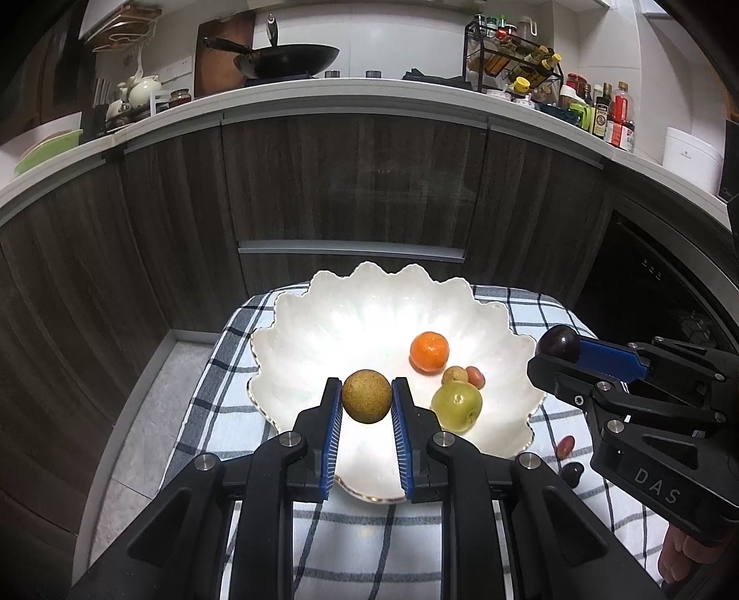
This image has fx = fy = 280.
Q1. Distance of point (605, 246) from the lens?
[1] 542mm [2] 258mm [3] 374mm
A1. [1]

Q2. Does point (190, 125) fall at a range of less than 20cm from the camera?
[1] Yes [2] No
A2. [2]

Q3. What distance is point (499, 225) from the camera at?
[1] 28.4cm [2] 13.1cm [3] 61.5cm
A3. [3]

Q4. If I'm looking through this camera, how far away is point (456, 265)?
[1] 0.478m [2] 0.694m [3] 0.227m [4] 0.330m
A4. [2]

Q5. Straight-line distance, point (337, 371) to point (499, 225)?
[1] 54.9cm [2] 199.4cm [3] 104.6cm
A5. [1]

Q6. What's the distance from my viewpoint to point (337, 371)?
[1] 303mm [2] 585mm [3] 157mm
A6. [1]

